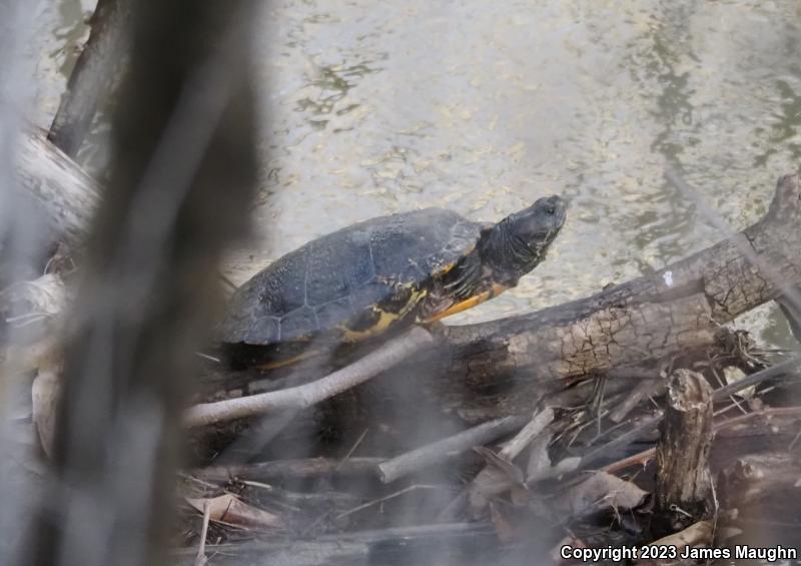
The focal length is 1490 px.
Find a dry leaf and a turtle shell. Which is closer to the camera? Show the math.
Dry leaf: at (236, 512), depth ≈ 99.0 cm
Turtle shell: at (349, 280), depth ≈ 110.9 cm
Comparison: 99.0 < 110.9
Closer to the camera: dry leaf
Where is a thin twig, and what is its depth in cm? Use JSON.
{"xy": [313, 389], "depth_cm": 97.3}
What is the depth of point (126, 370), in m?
0.549
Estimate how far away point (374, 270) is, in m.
1.108
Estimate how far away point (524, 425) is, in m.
1.017
